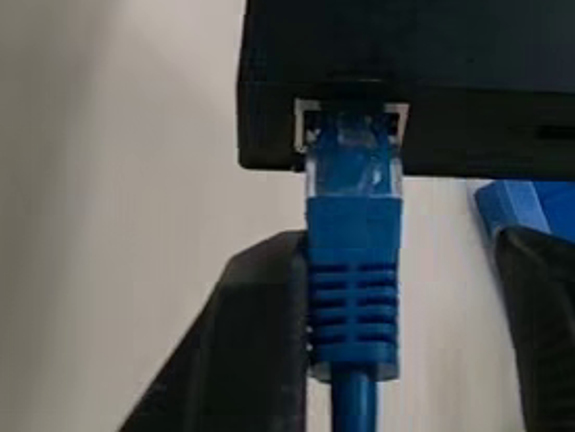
Q1. What's the depth to point [296, 80], in centimeters? No need to be exact.
A1. roughly 10 centimeters

Q2. Depth reading at point [30, 236], in centimeters? No need to be exact.
A2. roughly 16 centimeters

Q3. From the camera's viewpoint, is point [298, 297] closer in than the box at pixel [469, 17]?
A3. yes

Q4. How far is point [509, 3] from where the picture was taken, in centimeters? No need to be exact.
A4. roughly 11 centimeters

Q5. Which is further into the scene, point [390, 228] or point [567, 380]?
A5. point [390, 228]

